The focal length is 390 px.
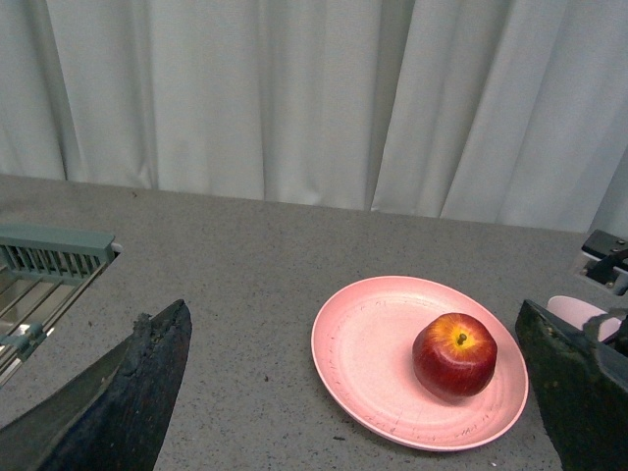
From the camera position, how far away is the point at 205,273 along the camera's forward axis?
0.559 meters

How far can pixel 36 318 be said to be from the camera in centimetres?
55.3

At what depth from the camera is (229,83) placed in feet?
2.079

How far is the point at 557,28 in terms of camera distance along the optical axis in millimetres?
534

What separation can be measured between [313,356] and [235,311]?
0.143 metres

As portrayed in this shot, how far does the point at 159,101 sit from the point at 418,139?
442 millimetres

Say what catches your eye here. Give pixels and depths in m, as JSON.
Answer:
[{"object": "apple", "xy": [455, 354], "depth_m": 0.362}, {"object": "metal rack", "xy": [49, 259], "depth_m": 0.633}]

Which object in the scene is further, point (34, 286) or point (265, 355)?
point (34, 286)

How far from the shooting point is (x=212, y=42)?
60.1cm

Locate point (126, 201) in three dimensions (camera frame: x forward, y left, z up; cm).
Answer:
(72.4, 34.8, 7.4)

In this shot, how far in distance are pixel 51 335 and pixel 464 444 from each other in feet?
1.504

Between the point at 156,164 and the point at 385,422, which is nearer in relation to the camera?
the point at 385,422

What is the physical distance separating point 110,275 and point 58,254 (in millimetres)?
145

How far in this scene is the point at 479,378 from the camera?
0.357 metres

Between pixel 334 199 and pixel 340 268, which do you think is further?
pixel 334 199

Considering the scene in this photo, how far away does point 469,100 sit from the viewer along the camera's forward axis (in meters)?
0.608

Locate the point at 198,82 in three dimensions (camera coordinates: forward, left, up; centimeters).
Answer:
(64.2, 18.9, 26.1)

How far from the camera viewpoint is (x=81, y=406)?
0.064m
